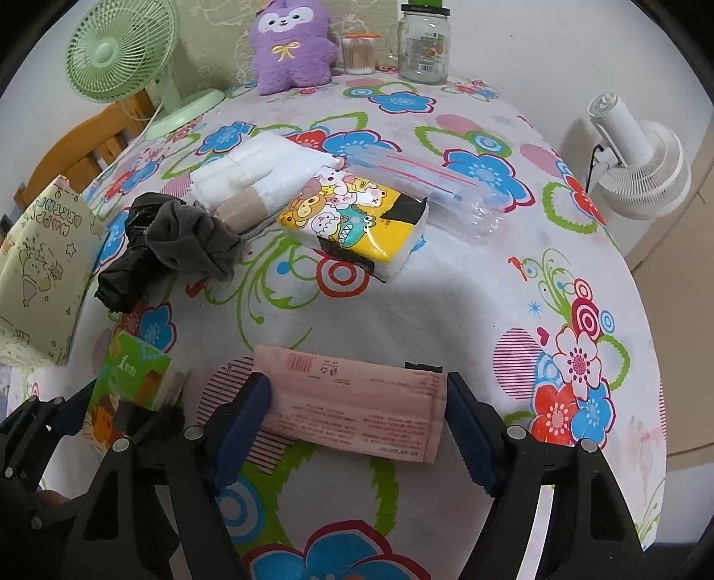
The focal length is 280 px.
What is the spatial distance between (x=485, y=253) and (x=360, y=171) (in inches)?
3.61

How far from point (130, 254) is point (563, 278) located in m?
0.282

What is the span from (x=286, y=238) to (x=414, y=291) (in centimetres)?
8.5

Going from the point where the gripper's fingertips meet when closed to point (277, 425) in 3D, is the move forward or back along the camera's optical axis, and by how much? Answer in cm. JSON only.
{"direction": "back", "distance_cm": 1.8}

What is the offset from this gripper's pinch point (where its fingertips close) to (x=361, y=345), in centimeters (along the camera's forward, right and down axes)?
(0.1, 0.2, -1.8)

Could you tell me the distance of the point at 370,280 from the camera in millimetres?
147

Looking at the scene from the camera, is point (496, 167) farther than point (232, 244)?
Yes

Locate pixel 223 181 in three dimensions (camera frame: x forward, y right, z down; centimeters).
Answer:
(16.5, -9.4, -8.8)

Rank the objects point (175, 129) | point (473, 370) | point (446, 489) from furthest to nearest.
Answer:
point (175, 129)
point (473, 370)
point (446, 489)

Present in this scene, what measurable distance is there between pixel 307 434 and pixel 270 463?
0.081 feet

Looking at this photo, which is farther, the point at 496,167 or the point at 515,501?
the point at 496,167

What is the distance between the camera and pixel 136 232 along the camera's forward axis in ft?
0.479

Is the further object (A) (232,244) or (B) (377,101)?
(B) (377,101)

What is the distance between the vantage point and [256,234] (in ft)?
0.557

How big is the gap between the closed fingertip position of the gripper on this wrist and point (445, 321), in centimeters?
5.3

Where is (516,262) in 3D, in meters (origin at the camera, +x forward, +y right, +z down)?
(0.147, 0.099, -0.026)

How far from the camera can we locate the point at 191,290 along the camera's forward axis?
15.3cm

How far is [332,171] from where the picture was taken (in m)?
0.155

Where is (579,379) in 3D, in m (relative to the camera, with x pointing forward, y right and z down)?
(0.110, 0.124, 0.040)

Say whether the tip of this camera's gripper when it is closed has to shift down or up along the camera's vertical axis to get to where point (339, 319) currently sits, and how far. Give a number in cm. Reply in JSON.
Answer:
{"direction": "up", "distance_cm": 3.0}

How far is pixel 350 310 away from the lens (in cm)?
13.9

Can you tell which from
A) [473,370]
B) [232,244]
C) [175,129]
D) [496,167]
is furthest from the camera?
[175,129]

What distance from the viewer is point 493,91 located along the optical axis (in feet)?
1.010

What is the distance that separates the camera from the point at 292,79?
0.306 m

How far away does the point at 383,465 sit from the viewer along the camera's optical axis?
0.104 metres

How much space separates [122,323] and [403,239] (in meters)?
0.197

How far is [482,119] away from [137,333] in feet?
1.292
